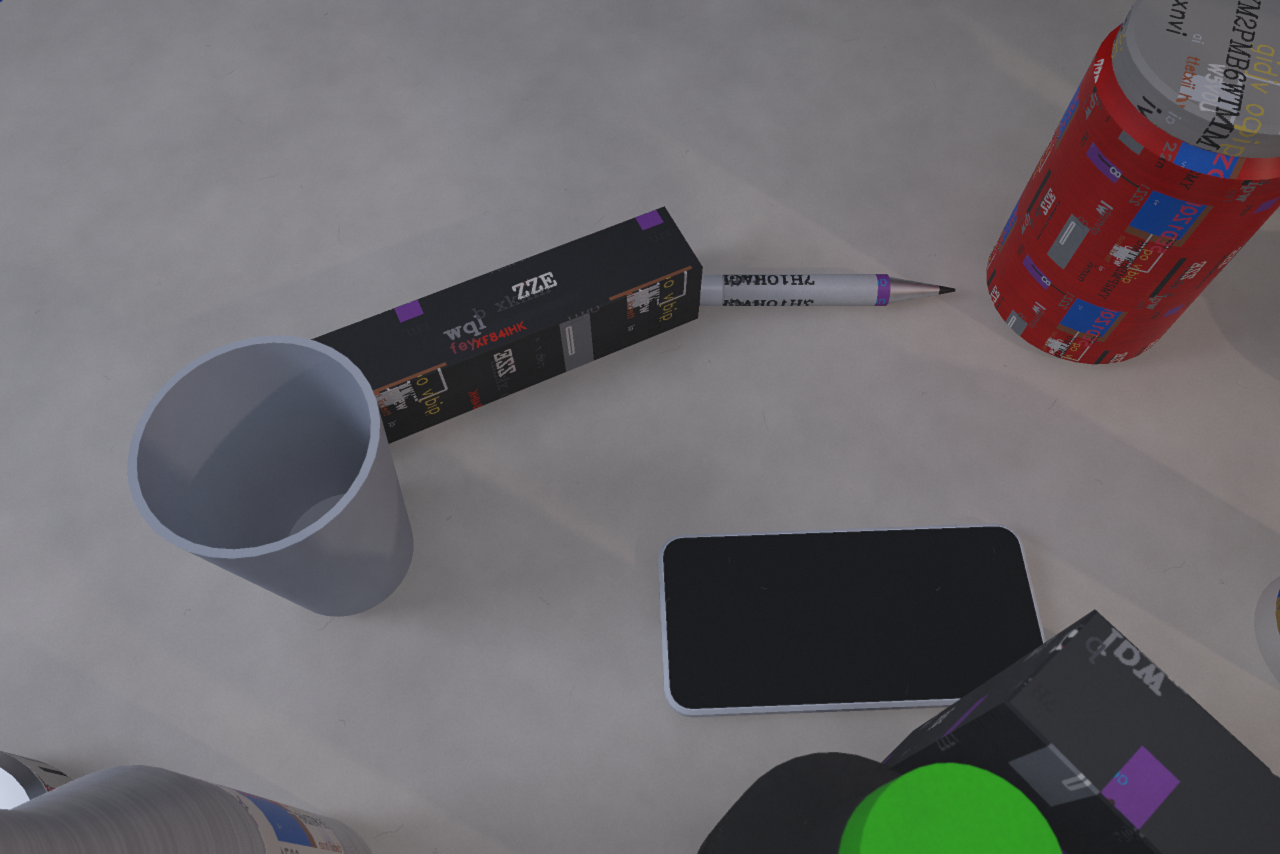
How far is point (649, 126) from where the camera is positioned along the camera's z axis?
51.5 centimetres

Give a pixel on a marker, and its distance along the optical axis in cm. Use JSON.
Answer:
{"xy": [811, 290], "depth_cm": 44.7}

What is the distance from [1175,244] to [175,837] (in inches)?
14.96

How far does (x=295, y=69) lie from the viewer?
0.536m

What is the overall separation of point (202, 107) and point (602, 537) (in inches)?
13.46

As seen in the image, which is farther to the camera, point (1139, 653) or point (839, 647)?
point (839, 647)

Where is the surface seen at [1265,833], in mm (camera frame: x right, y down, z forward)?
(131, 85, 197)

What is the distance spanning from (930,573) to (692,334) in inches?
6.13

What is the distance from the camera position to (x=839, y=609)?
381mm

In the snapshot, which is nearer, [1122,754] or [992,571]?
[1122,754]

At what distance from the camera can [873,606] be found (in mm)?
382

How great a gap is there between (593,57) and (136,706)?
404 millimetres

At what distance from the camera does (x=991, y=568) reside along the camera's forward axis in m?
0.389

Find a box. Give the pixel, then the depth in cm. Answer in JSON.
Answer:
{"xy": [524, 322], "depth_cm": 40.5}

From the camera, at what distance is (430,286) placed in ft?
1.528

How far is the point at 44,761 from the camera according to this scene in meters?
0.363

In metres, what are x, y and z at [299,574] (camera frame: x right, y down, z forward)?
(-0.116, 0.050, 0.318)

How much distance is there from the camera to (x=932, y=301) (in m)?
0.461

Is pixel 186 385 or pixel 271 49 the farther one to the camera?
pixel 271 49
